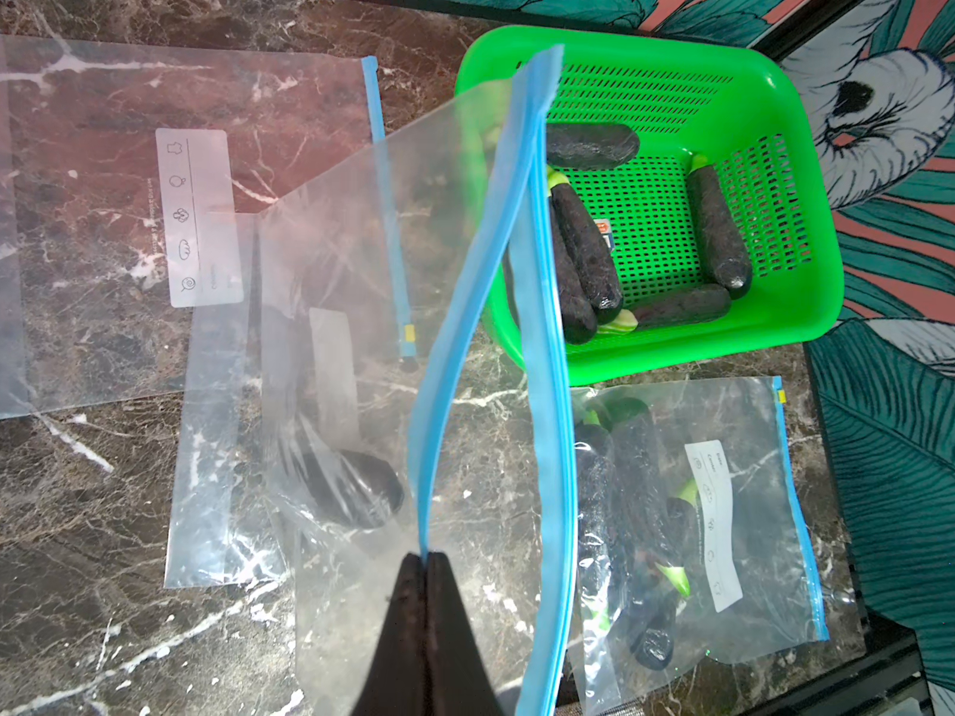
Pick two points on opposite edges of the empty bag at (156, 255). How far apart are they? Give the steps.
Real size: about 27.0 cm
Endpoints: (147, 46), (163, 393)
Size in pixels = sqrt((163 - 147)^2 + (393 - 46)^2) = 347 px
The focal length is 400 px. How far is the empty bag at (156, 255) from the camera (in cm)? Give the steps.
Depth = focal length * real size / size in pixels = 400 * 27.0 / 347 = 31.1 cm
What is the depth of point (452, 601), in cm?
7.7
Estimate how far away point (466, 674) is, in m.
0.06
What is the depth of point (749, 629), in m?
0.41
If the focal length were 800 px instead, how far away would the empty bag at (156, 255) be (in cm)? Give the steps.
Depth = focal length * real size / size in pixels = 800 * 27.0 / 347 = 62.2 cm
